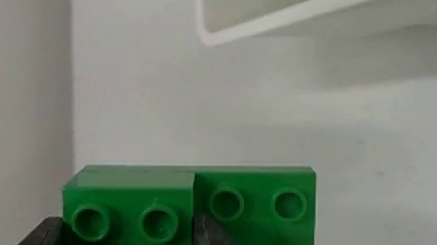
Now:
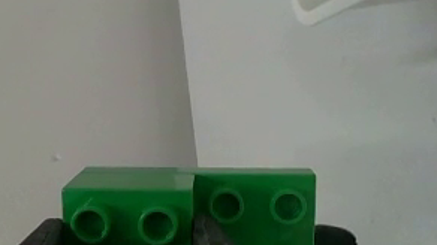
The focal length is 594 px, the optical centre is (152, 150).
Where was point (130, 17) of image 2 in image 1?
[21, 13]
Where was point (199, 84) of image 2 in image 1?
[85, 89]
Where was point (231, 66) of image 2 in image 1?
[119, 75]
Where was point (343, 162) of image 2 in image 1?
hidden
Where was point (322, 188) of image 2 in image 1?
hidden
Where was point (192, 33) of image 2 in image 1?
[83, 38]
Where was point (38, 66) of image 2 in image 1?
out of view
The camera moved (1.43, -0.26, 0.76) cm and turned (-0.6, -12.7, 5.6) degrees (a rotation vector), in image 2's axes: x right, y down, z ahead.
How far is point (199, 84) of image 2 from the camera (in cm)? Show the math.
In image 1: (85, 89)
Lens distortion: small
Without the rotation = (85, 89) rotated by (0.6, 12.7, -5.6) degrees = (211, 83)
Disparity in x = 211 - 199 = 12 px
Pixels from centre = 211 - 152 = 59 px
Depth = (focal length * move right - pixels from centre * move ahead) / disparity = (594 * 1.43 - 59 * 0.76) / 12 = (849.42 - 44.84) / 12 = 804.58 / 12 = 67.0 cm
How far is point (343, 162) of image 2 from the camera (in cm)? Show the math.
In image 1: hidden, so can't triangulate
Estimated depth ~ 41.2 cm
